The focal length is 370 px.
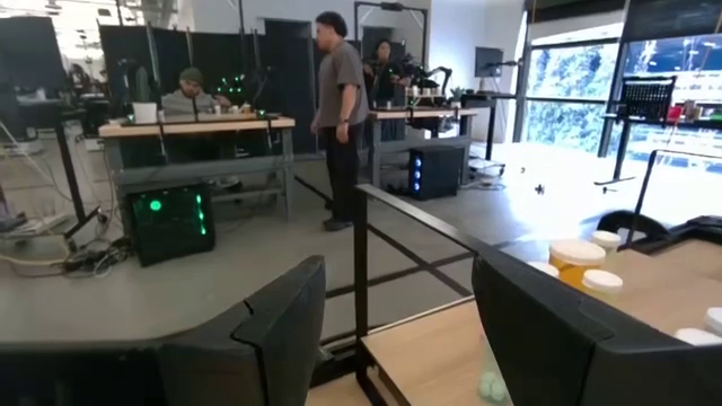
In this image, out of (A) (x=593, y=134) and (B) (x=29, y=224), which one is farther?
(A) (x=593, y=134)

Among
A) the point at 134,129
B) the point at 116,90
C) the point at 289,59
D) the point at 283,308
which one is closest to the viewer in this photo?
the point at 283,308

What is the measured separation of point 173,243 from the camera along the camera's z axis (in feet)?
7.636

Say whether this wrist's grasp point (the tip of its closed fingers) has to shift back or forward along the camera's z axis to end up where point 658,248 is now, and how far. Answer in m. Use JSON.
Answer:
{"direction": "forward", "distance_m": 0.479}

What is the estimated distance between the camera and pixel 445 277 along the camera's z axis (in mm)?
2059

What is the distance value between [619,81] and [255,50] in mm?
3742

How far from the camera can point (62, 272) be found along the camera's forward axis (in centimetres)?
215.4

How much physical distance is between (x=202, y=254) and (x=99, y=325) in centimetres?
76.1

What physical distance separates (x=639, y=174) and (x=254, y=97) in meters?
3.755

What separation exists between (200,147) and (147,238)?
74.2 cm

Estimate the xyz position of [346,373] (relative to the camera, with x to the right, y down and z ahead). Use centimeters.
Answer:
(-1.7, 16.0, 34.9)

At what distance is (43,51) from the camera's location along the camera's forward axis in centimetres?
208.8

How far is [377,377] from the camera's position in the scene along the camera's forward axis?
0.314 meters

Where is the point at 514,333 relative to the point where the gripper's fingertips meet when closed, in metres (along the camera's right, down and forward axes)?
(0.024, 0.009, -0.028)

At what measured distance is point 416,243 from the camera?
2.499 metres

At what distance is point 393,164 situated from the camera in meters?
3.571

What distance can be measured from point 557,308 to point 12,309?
2.528 meters

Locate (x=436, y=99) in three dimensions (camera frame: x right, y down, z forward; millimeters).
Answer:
(648, -967, 3299)

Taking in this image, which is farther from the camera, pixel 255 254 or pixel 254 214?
pixel 254 214

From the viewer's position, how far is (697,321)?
324 millimetres

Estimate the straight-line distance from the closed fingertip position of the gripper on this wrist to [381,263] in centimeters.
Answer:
217.2

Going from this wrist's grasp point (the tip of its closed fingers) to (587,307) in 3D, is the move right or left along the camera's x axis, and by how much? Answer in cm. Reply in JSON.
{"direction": "right", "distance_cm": 3.3}

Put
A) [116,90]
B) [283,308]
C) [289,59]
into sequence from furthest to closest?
[289,59]
[116,90]
[283,308]

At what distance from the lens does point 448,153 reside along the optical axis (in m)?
3.200

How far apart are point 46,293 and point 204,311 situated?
918 millimetres

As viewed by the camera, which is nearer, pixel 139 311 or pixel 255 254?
pixel 139 311

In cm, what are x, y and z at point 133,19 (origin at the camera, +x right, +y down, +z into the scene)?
(-214.3, -173.7, 335.4)
